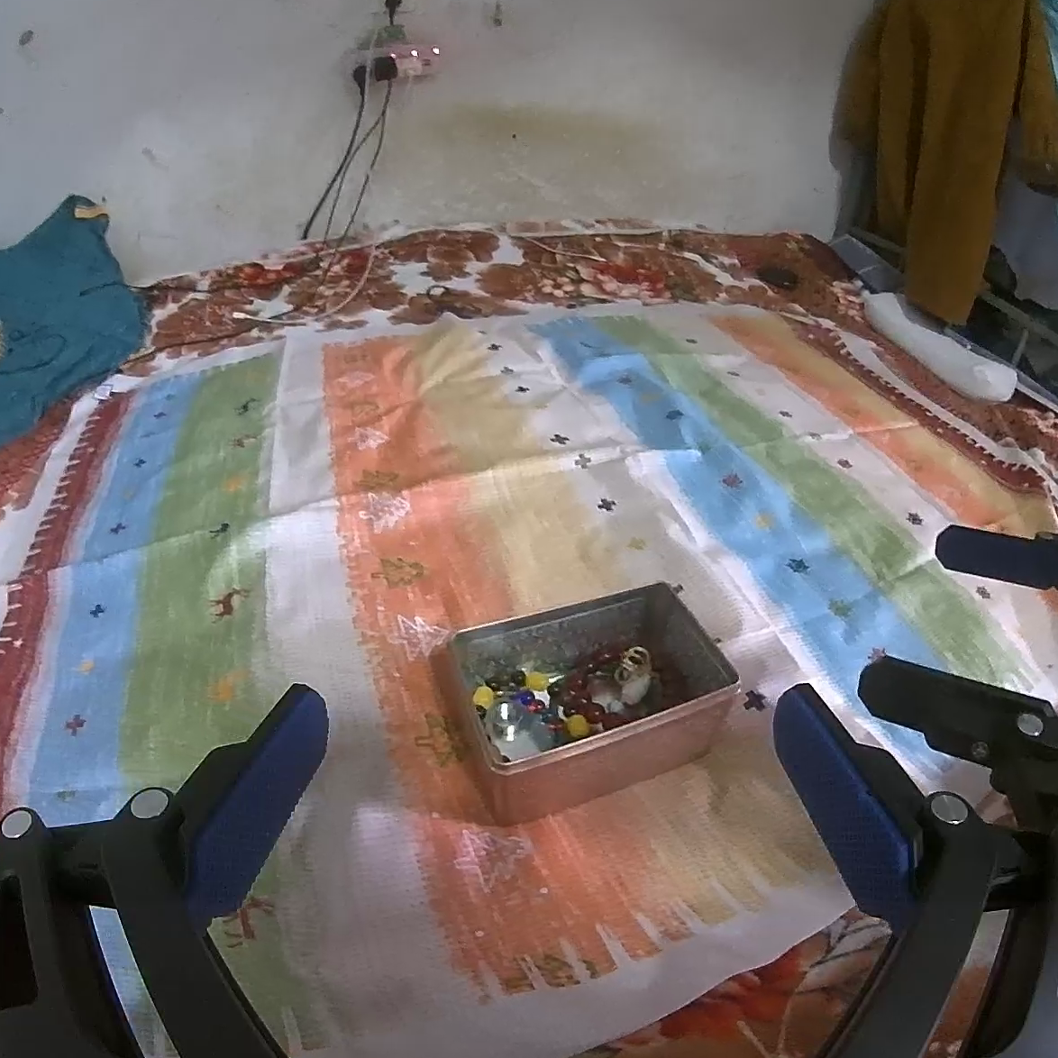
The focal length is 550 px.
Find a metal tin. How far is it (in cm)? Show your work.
Position in the image: (647, 616)
Endpoints: (564, 607), (625, 785)
Span in pixels = sqrt((625 - 564)^2 + (785 - 607)^2) = 188 px
Physical span ≈ 11.0 cm
Depth = focal length * physical span / span in pixels = 550 * 11.0 / 188 = 32.2 cm
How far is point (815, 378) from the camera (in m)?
0.78
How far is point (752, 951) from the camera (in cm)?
19.8
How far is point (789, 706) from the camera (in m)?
0.10
